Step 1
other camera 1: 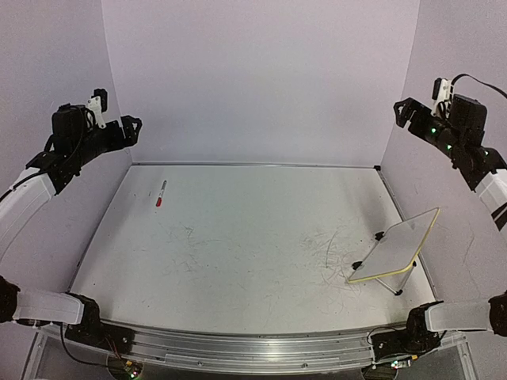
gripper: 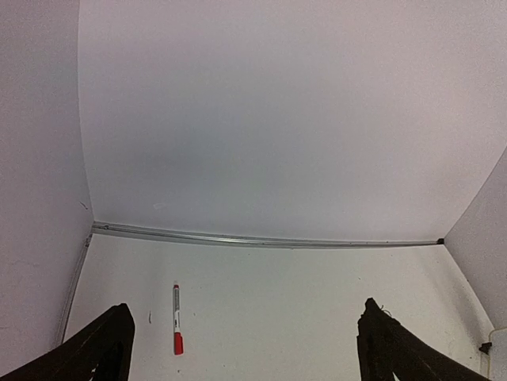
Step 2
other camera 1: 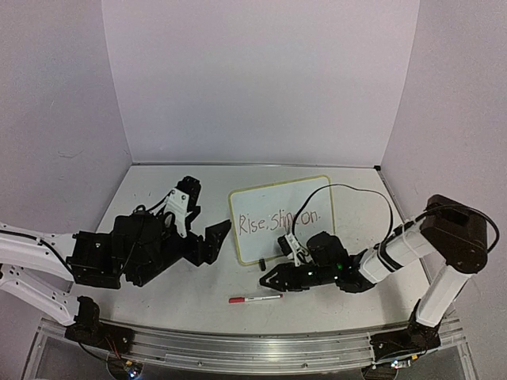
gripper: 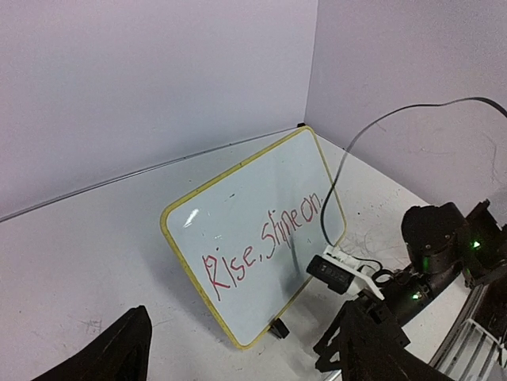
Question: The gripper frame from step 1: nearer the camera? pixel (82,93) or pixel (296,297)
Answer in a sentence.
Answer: Pixel (82,93) is closer.

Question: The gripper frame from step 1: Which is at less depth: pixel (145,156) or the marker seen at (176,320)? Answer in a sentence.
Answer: The marker seen at (176,320) sits closer.

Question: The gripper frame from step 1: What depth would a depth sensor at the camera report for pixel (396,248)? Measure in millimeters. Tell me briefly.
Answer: Roughly 729 mm.

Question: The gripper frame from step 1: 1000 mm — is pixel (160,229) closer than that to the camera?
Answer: Yes.

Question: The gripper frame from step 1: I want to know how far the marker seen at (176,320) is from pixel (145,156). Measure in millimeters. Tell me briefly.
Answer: roughly 316 mm

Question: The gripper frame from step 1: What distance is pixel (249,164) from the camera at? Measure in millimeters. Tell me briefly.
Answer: About 539 mm.

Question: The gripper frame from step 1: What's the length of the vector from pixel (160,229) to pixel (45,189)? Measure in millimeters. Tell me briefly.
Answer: About 313 mm apart.

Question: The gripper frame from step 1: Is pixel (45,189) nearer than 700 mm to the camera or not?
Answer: Yes.

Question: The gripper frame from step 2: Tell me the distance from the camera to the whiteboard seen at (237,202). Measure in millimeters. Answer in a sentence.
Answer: It's roughly 327 mm from the lens.

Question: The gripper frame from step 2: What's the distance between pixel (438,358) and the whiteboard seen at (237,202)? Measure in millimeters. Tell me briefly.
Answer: Around 394 mm, point to point.

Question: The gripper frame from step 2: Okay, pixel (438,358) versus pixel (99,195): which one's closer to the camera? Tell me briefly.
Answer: Going with pixel (438,358).

